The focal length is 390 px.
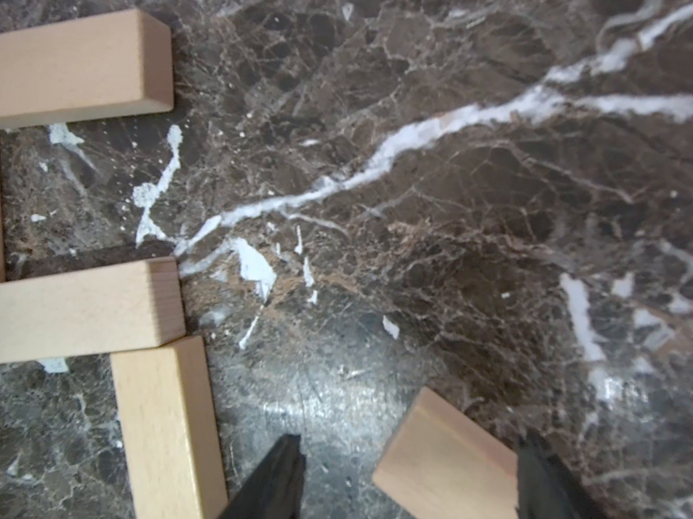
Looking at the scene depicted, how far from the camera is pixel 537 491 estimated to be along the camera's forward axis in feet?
0.257

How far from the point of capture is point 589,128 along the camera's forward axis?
10.5cm

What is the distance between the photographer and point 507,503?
113mm

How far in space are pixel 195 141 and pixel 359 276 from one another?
0.259 feet

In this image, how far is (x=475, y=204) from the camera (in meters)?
0.120

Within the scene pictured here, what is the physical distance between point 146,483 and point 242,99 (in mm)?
136

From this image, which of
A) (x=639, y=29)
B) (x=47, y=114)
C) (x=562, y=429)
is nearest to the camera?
(x=639, y=29)

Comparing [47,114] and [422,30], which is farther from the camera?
[47,114]

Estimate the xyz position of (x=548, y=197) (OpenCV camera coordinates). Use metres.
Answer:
(0.062, -0.018, 0.112)

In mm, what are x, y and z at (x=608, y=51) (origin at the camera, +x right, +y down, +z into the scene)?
(77, -57, 101)

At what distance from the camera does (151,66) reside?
146 millimetres

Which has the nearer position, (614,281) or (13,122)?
(614,281)

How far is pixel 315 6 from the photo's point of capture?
0.434 feet

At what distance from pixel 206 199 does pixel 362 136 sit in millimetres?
65

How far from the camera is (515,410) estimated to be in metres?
0.123

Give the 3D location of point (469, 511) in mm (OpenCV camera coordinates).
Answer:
(37, 70, 117)

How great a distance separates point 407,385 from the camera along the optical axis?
13.5 cm

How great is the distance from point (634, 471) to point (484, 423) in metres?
0.046

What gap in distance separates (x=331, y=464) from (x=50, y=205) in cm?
15.3

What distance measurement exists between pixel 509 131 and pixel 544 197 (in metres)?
0.022

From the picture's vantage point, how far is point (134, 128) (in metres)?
0.165

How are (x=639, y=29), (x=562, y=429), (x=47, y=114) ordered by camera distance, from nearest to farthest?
(x=639, y=29) < (x=562, y=429) < (x=47, y=114)
